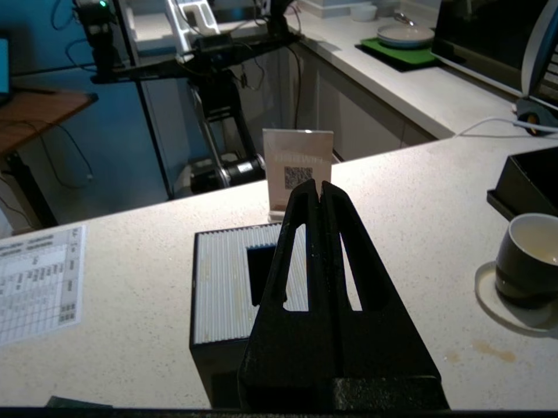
[request] Does the cup at <540, 262> appear closer to the camera than the black tissue box at <227, 284> in this picture?
[reply] No.
[request] distance from the spot at pixel <555, 303> to the black tissue box at <227, 284>? A rough figure will do. Answer in a sentence.
[reply] Going straight from the spot at pixel <555, 303> to the black tissue box at <227, 284> covers 43 centimeters.
[request] does the spot at pixel <85, 323> sit further than 120 centimeters away from the lens
[reply] No.
[request] What is the depth value of the spot at pixel <195, 240>? A rough figure will do. Answer in a sentence.
[reply] The photo places the spot at pixel <195, 240> at a depth of 38 centimeters.
[request] distance from the cup at <540, 262> to the spot at pixel <71, 306>? A rough figure will do. Answer in a sentence.
[reply] The spot at pixel <71, 306> lies at a distance from the cup at <540, 262> of about 58 centimeters.
[request] Which is nearest the camera out of the spot at pixel <555, 303> and the spot at pixel <203, 161>? Answer in a sentence.
[reply] Weighing the spot at pixel <555, 303> against the spot at pixel <203, 161> for camera distance, the nearer is the spot at pixel <555, 303>.
